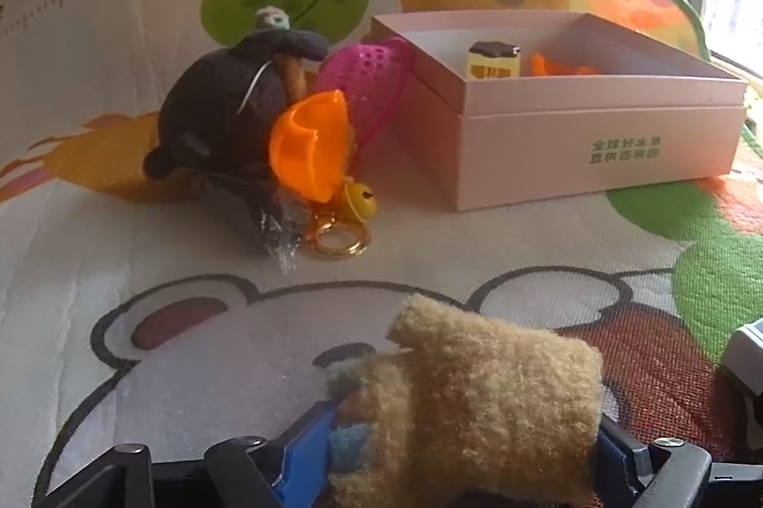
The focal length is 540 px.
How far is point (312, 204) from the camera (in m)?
0.235
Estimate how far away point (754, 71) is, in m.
2.141
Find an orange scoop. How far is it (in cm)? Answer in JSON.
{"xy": [308, 154], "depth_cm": 21.3}
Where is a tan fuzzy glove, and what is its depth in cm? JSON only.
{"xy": [489, 407], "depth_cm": 12.6}
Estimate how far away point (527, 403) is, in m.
0.127
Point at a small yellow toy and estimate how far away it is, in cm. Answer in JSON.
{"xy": [494, 61], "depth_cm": 37.4}
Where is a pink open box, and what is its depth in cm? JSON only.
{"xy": [599, 148], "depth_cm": 27.2}
